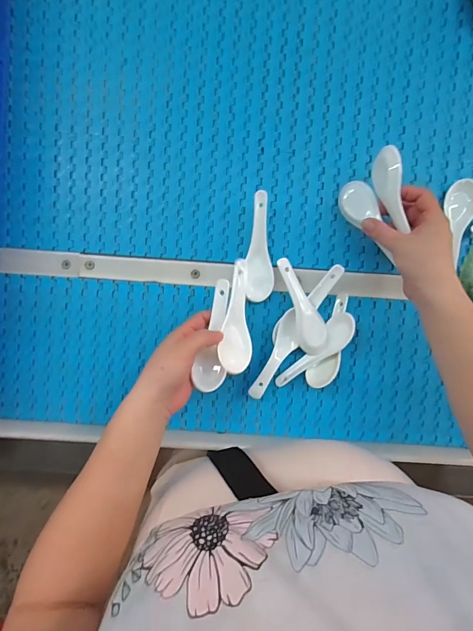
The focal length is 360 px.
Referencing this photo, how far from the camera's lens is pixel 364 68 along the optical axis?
1.441 feet

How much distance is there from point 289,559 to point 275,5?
56.9 centimetres

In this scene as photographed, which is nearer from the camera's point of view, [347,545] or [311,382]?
[347,545]

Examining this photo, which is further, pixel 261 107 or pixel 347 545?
pixel 261 107

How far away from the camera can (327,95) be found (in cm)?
44.1

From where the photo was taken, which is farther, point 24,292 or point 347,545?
point 24,292

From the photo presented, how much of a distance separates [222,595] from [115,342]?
1.069 feet

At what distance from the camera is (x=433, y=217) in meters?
0.368

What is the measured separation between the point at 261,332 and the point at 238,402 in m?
0.096

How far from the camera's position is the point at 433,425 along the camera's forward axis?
0.465 metres

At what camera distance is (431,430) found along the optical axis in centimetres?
46.5

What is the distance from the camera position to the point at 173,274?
1.500 feet

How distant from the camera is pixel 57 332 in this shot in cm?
46.3

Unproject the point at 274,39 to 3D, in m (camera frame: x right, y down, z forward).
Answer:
(0.046, -0.338, 0.438)

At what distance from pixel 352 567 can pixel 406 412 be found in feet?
1.006

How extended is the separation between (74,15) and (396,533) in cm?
62.1

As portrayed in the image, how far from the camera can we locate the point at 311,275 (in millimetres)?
454

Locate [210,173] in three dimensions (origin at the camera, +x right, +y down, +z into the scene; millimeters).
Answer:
(-33, -178, 449)

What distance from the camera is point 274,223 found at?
0.452 meters

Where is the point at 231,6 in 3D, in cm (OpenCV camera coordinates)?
(-0.6, -37.6, 43.5)

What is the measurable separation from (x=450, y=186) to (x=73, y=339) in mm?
514
